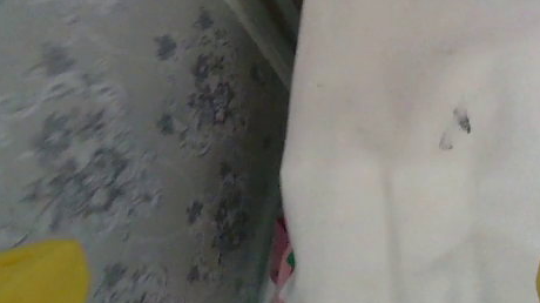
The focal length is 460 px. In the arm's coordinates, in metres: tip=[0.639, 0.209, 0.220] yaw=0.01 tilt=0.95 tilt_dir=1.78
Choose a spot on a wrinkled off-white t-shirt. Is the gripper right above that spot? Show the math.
Wrinkled off-white t-shirt: at (481, 116)
Where the gripper would land: (379, 297)
Gap right in the picture ≈ 0.048 m
Gap up in the picture ≈ 0.065 m
Picture right, in the arm's axes = (cos(yaw), sin(yaw)) = (cos(0.01), sin(0.01)) = (1.000, 0.010)
Picture up, in the arm's axes = (-sin(yaw), cos(yaw)) = (-0.010, 1.000)
Move = gap right × picture right + gap up × picture up = 0.048 × (1.000, 0.010) + 0.065 × (-0.010, 1.000) = (0.047, 0.065) m
Goal = tip + move = (0.639, 0.209) + (0.047, 0.065) = (0.686, 0.274) m
Length of the move = √(0.047² + 0.065²) = 0.080 m
Lined up (within 0.02 m)? 0.080 ≥ 0.02, so no
